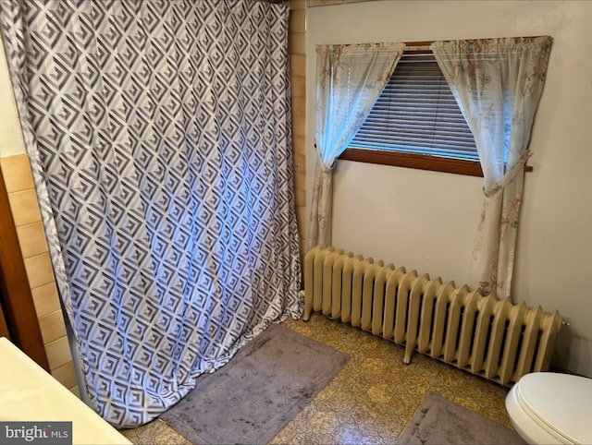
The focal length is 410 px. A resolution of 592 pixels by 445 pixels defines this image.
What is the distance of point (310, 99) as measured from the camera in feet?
8.71

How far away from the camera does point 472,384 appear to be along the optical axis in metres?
2.24

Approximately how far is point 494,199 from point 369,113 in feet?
2.79

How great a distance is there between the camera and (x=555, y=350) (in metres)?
2.16

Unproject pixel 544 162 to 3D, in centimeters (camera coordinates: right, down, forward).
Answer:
(119, -29, 196)

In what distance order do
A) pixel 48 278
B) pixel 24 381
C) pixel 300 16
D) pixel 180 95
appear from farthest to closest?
pixel 300 16 → pixel 180 95 → pixel 48 278 → pixel 24 381

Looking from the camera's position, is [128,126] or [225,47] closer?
[128,126]

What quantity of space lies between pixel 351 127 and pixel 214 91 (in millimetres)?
830

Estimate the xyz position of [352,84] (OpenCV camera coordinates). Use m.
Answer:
(0.33, -0.81, 2.40)

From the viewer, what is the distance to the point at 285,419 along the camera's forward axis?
80.0 inches

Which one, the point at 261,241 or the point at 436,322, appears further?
the point at 261,241

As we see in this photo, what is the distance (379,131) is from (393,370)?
4.61 feet

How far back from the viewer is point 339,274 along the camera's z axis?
2.58 metres

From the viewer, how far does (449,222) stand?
7.59ft

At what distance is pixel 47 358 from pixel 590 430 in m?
2.09

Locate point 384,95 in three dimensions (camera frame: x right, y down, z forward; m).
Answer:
(0.51, -0.74, 2.38)

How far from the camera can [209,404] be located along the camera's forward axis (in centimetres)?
213

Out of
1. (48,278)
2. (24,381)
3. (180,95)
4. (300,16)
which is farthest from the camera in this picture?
(300,16)

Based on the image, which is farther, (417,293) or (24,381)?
(417,293)

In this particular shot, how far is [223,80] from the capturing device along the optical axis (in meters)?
2.22

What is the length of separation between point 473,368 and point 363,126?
4.95 ft

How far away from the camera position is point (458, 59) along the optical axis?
2020mm

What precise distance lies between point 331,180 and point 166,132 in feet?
3.67
